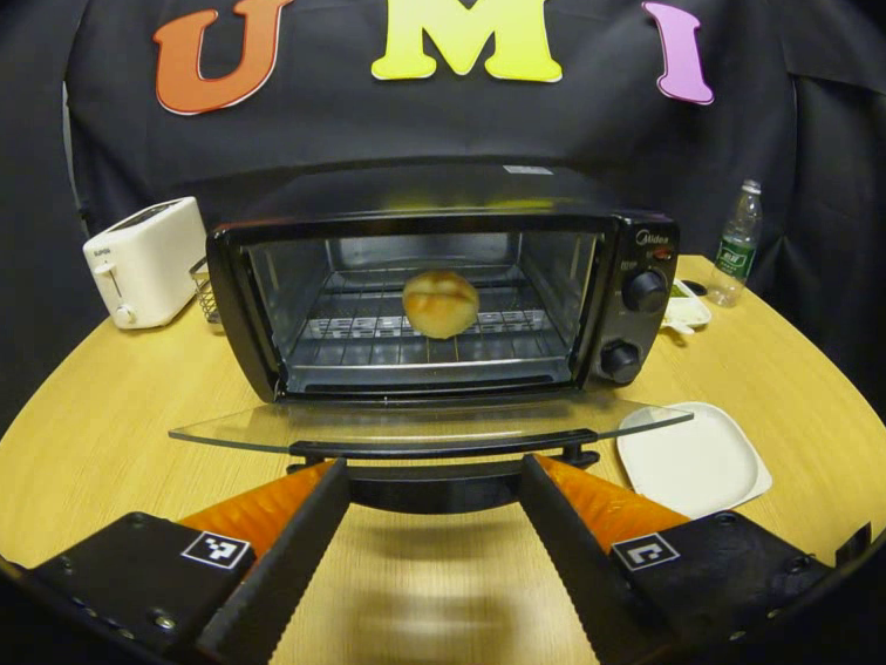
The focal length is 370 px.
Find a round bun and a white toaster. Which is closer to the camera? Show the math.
Round bun: at (441, 303), depth ≈ 29.5 cm
White toaster: at (148, 262), depth ≈ 37.0 cm
Compare the depths: 29.5 < 37.0
Closer to the camera: round bun
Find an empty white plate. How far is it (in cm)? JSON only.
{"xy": [693, 455], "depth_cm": 23.7}
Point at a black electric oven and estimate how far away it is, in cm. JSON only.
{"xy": [643, 279], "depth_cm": 22.5}
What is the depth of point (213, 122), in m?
0.486
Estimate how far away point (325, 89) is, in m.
0.490
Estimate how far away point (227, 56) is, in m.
0.432
